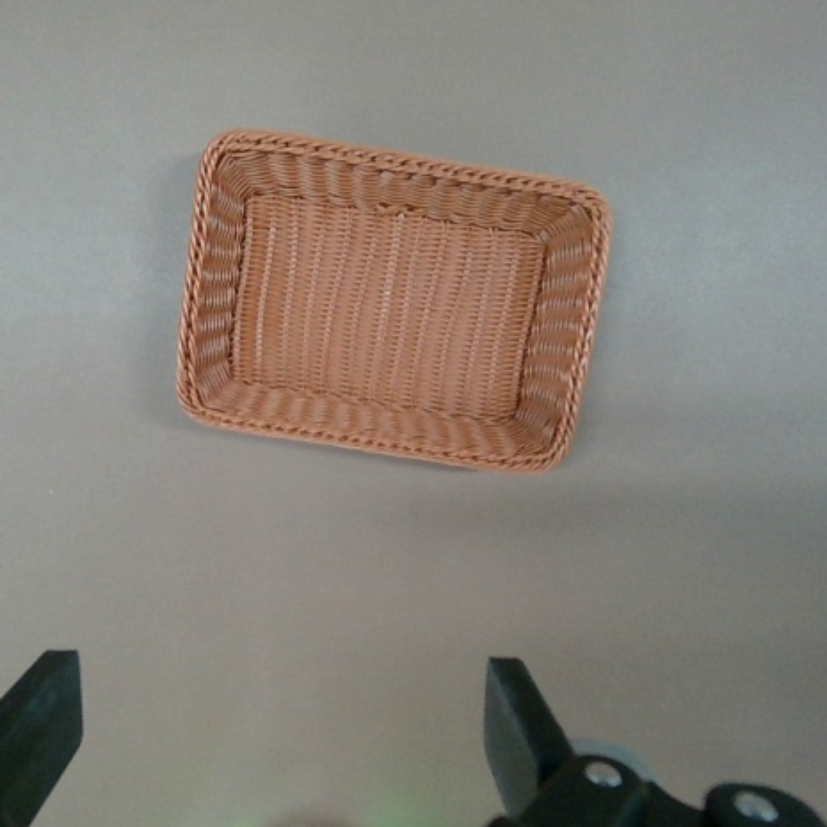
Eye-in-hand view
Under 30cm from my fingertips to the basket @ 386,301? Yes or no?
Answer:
no
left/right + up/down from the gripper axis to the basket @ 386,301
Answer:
right by 5.9cm, then up by 13.6cm
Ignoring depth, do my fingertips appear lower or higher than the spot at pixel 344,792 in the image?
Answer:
higher
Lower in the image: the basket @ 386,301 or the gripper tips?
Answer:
the gripper tips
